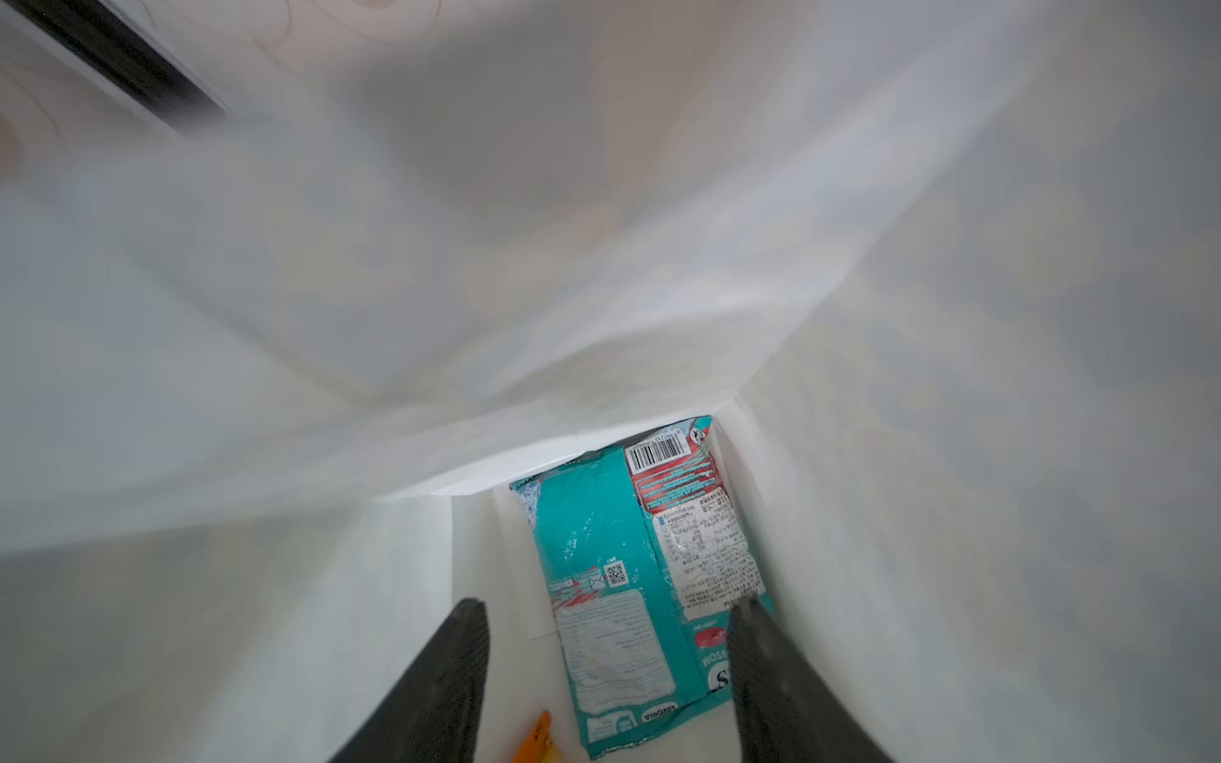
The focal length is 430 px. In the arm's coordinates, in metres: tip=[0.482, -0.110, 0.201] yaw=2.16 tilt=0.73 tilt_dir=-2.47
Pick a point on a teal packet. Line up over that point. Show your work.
Teal packet: at (650, 568)
Spot straight below the gripper: (621, 547)
Error right in the image ≈ 0.018 m
Error up in the image ≈ -0.011 m
Image right, in the arm's axes = (cos(yaw), sin(yaw)) = (cos(2.16), sin(2.16)) = (-0.556, 0.831)
Image up, in the arm's axes = (-sin(yaw), cos(yaw)) = (-0.831, -0.556)
Move = error right · image right + error up · image up = 0.018 · (-0.556, 0.831) + (-0.011) · (-0.831, -0.556) = (-0.001, 0.021) m
New position = tip + move = (0.482, -0.110) + (-0.001, 0.021) = (0.481, -0.089) m
Length of the move = √((-0.001)² + 0.021²) = 0.021 m
Lined up to begin with (within 0.02 m)? 0.021 ≥ 0.02, so no
